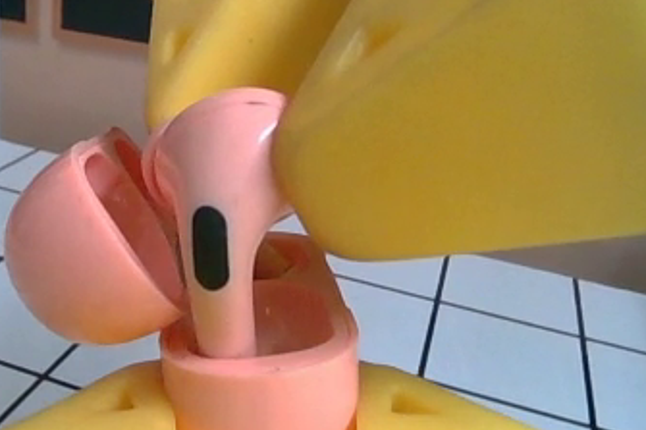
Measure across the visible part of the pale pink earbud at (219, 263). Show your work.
Real size ≈ 2.6 cm
Endpoints: (211, 96), (225, 358)
Apparent size = √((225 - 211)² + (358 - 96)²) = 262 px
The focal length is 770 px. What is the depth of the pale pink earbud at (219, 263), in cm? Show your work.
Depth = focal length × real size / apparent size = 770 × 2.6 / 262 = 7.6 cm
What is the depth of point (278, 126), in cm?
7.1
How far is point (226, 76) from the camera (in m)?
0.09
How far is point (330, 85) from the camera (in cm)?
6.8
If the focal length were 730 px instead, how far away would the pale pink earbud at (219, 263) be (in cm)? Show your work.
Depth = focal length × real size / apparent size = 730 × 2.6 / 262 = 7.2 cm
